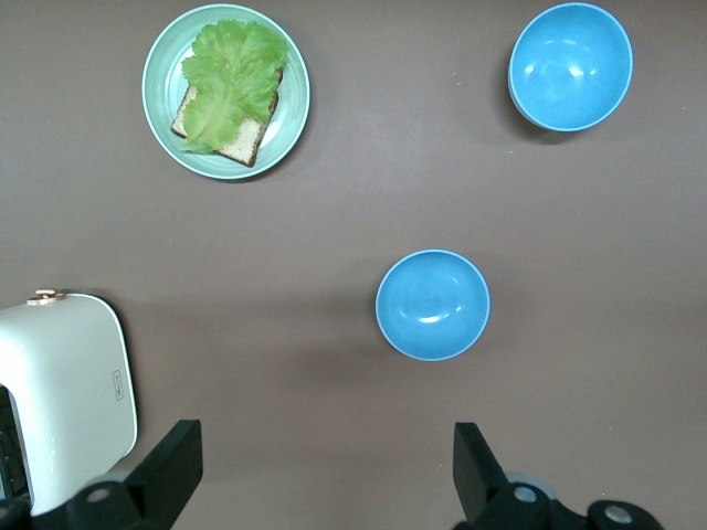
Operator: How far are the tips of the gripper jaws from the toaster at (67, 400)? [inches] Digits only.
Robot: 16.1
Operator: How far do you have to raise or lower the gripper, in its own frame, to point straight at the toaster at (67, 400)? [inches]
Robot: 3.8 down
